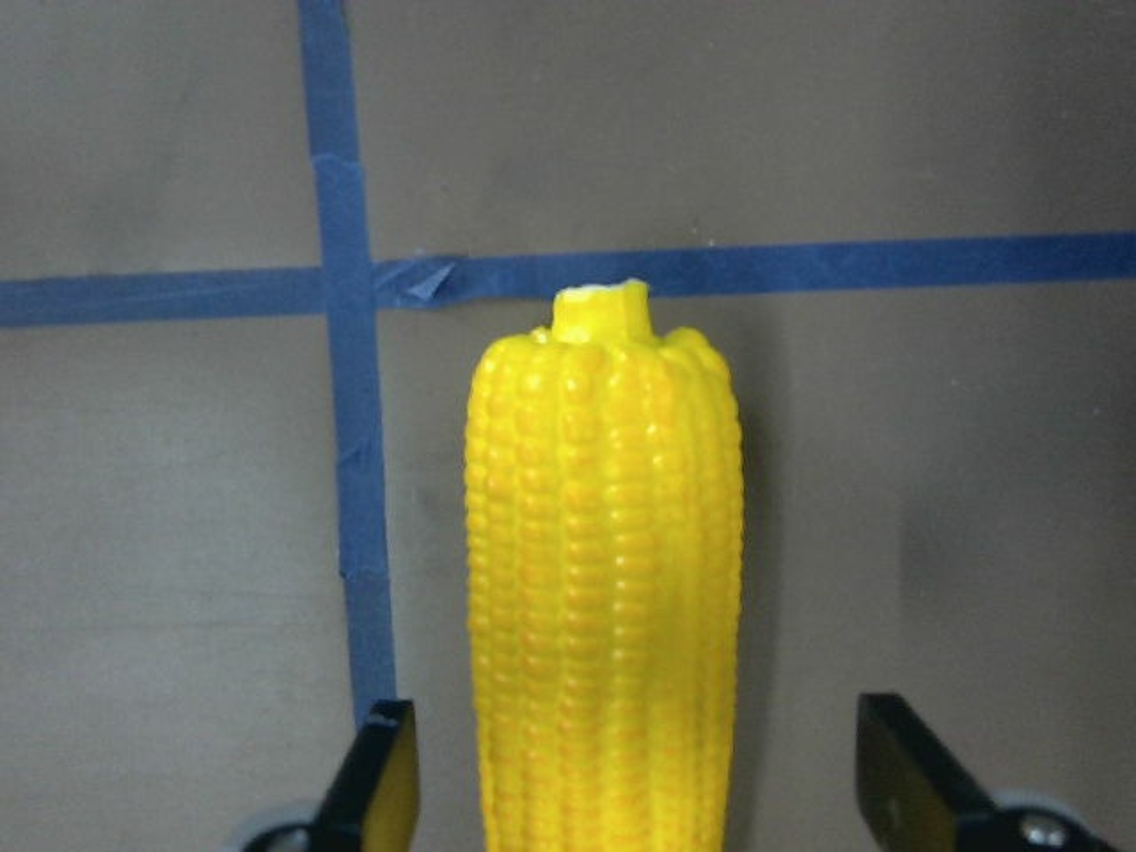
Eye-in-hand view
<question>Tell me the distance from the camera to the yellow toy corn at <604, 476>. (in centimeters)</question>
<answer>From the viewpoint of this photo, the yellow toy corn at <604, 476> is 13.6 centimetres away.</answer>
